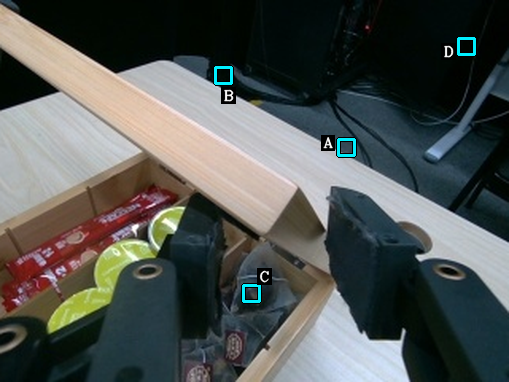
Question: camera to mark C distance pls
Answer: 263mm

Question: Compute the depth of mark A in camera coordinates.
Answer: 1629mm

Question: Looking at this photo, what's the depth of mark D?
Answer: 1716mm

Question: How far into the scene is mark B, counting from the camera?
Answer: 1725mm

